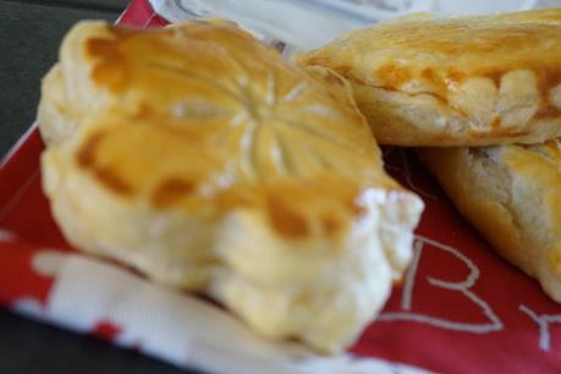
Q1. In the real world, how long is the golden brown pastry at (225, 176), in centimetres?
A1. Maybe 9.5 cm.

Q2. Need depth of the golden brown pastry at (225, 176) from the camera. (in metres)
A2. 0.251 m from the camera.

